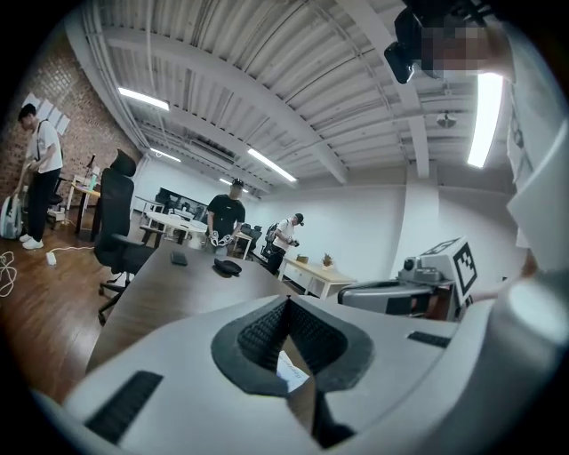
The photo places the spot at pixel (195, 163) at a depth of 4.41 meters.
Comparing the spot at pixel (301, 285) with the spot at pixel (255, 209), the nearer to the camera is the spot at pixel (301, 285).
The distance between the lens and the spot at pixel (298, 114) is 1.81 meters.
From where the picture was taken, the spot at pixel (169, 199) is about 4.38 meters away.
